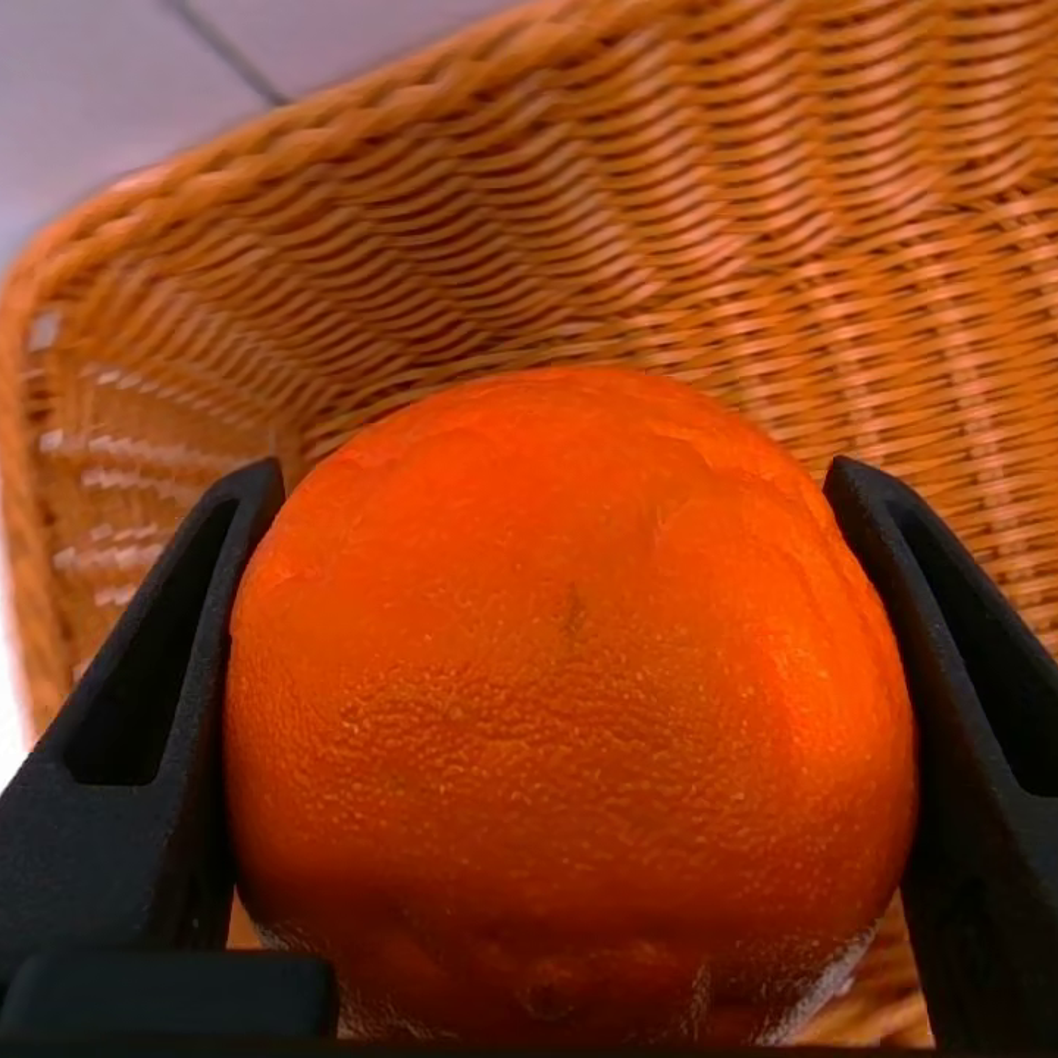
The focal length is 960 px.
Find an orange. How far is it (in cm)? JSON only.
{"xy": [570, 722], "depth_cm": 7.3}
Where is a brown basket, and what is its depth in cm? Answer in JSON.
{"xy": [989, 229], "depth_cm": 23.2}
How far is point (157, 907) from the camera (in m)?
0.07
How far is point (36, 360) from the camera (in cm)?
22.6
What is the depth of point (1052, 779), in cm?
8.2
